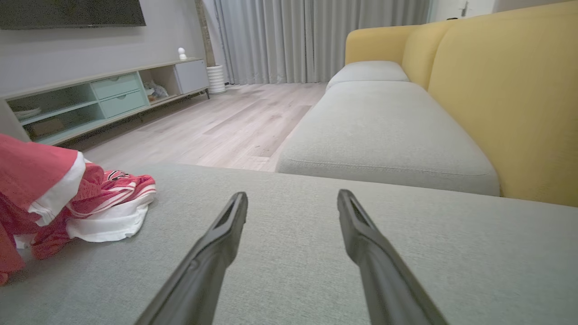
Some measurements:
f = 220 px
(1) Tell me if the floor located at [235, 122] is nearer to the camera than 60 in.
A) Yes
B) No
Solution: B
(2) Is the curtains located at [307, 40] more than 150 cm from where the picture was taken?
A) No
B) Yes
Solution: B
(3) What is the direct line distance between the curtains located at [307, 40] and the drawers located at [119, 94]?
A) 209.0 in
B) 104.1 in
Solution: B
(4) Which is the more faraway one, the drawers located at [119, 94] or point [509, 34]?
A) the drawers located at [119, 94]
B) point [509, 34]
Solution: A
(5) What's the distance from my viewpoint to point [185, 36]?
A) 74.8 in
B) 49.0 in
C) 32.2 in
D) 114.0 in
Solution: D
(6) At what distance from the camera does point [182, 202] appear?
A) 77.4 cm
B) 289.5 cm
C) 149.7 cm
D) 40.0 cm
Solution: D
